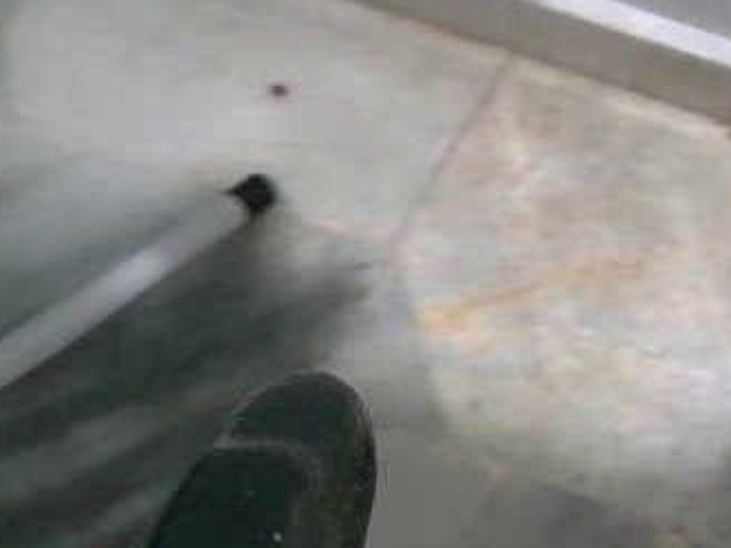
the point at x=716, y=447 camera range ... 600 millimetres
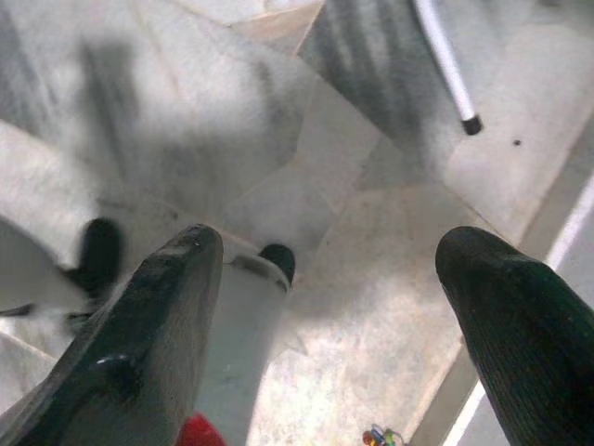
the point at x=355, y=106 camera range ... 633 millimetres
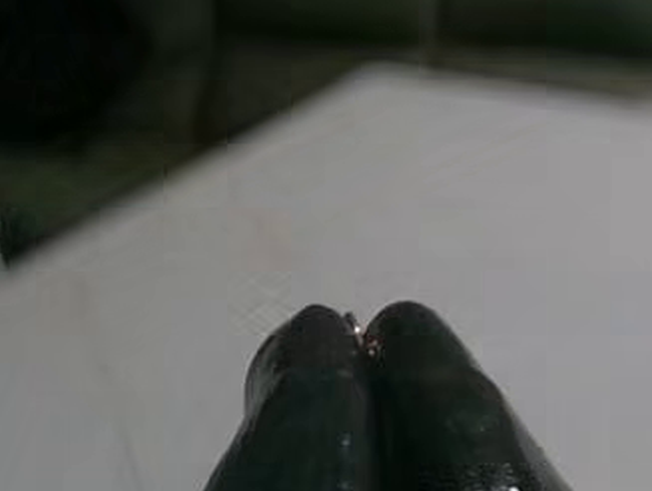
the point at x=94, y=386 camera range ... 338 millimetres
